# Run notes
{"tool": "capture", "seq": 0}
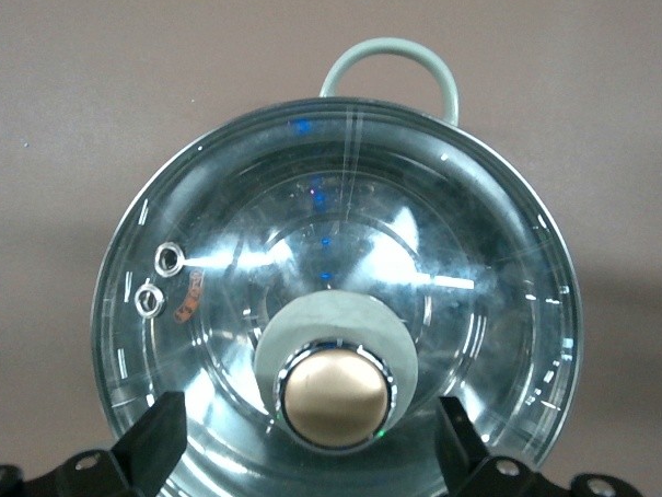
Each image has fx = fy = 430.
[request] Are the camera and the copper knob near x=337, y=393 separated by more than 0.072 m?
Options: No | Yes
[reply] Yes
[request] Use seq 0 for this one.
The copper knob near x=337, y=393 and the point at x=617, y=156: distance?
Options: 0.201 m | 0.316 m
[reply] 0.316 m
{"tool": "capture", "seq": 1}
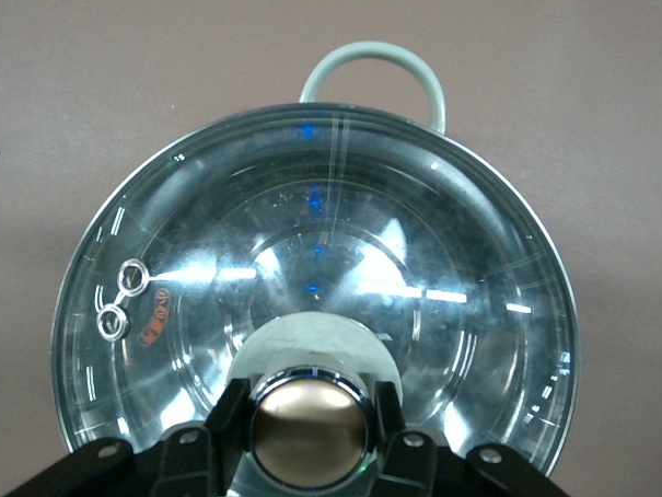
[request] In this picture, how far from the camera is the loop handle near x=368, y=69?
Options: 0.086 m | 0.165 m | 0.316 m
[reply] 0.316 m
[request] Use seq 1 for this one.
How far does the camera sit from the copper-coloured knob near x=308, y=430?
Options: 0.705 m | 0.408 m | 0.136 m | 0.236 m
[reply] 0.136 m
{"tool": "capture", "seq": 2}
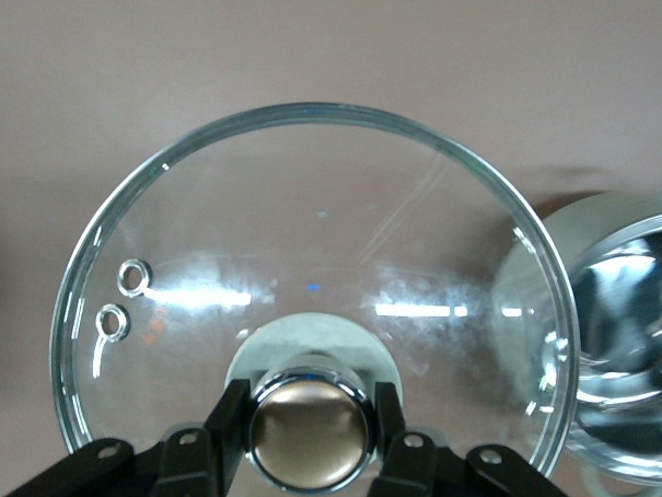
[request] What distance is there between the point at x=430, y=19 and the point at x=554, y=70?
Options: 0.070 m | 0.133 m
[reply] 0.133 m
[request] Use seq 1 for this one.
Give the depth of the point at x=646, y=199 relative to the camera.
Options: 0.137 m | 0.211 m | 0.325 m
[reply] 0.325 m
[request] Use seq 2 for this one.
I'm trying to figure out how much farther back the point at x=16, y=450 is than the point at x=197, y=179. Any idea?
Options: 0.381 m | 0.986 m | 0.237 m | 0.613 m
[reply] 0.381 m
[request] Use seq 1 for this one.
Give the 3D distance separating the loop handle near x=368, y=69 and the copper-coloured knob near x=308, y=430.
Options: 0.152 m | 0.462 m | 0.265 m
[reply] 0.265 m
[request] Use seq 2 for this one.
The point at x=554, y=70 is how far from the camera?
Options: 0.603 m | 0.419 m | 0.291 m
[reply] 0.419 m
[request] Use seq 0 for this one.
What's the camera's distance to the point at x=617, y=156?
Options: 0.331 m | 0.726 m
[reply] 0.331 m
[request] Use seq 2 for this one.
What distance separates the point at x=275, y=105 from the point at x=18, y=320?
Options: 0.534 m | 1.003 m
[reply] 0.534 m
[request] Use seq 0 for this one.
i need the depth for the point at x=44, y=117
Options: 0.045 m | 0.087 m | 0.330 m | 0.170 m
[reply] 0.330 m
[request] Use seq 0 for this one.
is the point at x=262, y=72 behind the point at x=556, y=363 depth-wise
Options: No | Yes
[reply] Yes
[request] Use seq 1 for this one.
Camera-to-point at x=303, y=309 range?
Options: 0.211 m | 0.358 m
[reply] 0.211 m
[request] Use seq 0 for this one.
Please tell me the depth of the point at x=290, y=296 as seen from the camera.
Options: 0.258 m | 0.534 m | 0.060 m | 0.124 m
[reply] 0.258 m
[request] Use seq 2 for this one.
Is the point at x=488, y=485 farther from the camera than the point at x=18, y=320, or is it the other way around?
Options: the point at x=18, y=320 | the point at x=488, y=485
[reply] the point at x=18, y=320
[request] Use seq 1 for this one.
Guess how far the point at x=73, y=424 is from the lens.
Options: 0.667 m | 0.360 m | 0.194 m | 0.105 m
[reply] 0.194 m
